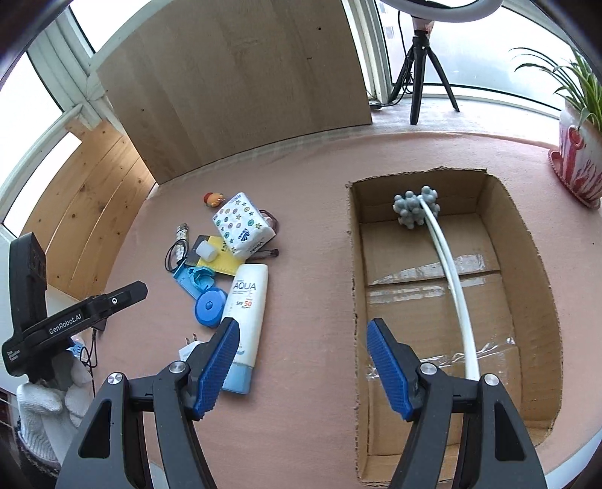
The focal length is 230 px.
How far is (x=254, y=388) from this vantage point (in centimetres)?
20.9

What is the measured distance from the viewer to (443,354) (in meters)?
0.167

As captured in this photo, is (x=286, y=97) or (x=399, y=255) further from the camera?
(x=286, y=97)

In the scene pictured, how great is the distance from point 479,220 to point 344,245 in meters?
0.170

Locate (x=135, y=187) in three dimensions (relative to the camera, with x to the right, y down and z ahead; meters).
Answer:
(-0.453, -0.200, 0.489)

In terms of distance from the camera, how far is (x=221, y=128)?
1.336ft

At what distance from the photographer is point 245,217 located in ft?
0.877

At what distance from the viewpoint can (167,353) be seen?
10.20 inches

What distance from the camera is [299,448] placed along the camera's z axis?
166mm

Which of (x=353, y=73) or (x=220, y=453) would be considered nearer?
(x=220, y=453)

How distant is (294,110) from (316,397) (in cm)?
44.9

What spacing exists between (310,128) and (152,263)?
0.390 m

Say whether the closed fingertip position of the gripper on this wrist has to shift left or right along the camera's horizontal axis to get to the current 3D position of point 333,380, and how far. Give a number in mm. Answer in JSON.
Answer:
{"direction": "right", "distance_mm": 28}

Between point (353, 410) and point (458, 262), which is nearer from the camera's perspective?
point (353, 410)

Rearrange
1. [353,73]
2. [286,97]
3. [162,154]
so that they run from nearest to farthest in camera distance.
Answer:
[353,73] < [286,97] < [162,154]

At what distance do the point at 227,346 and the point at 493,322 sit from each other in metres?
0.228

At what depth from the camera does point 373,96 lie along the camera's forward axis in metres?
0.414

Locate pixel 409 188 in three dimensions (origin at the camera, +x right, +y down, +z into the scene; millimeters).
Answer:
(110, -74, 212)

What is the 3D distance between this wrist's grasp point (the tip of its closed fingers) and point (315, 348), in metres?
0.098

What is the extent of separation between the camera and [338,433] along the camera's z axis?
0.541 feet

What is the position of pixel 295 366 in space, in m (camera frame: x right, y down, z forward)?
(-0.006, 0.103, 0.209)

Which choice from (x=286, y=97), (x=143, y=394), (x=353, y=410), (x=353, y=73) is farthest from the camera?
(x=286, y=97)

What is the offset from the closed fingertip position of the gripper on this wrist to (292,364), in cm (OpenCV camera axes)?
(-1.0, 6.5, 8.2)

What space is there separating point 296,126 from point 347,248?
0.290m

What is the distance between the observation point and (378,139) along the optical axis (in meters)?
0.333

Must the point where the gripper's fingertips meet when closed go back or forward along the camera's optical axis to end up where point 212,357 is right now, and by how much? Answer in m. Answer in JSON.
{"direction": "back", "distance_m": 0.048}

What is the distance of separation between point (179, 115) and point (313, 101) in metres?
0.287
